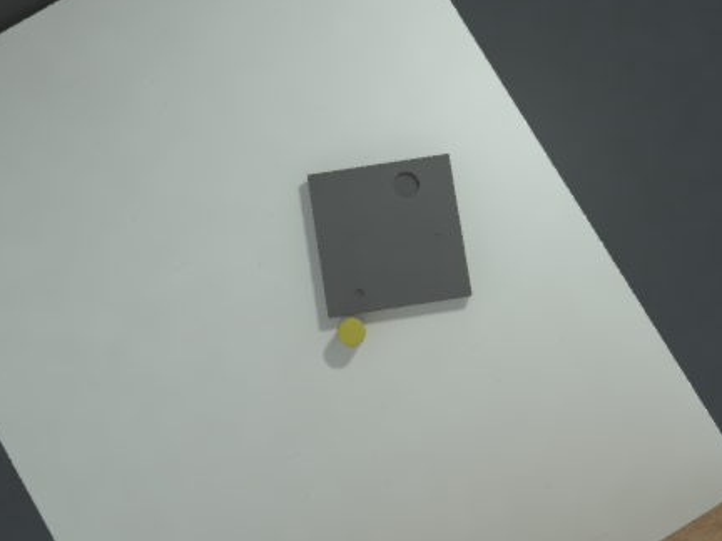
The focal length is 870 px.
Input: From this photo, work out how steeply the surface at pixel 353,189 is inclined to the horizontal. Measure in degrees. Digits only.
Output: 0
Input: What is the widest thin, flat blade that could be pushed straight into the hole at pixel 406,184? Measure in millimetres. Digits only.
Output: 34
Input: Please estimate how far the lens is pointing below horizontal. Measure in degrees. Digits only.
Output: 86
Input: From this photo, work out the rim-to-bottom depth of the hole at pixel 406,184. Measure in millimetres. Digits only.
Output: 10
